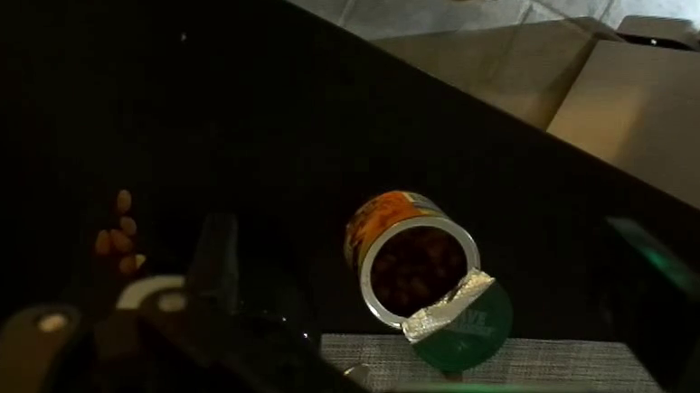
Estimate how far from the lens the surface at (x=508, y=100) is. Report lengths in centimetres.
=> about 133.4 cm
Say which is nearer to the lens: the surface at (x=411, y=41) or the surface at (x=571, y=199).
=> the surface at (x=571, y=199)
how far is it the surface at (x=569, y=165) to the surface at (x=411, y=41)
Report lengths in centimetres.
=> about 77.2 cm
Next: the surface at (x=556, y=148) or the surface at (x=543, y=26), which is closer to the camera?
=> the surface at (x=556, y=148)
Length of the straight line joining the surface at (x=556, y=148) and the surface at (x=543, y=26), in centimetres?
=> about 84.6 cm
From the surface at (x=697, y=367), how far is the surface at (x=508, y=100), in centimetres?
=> about 128.0 cm
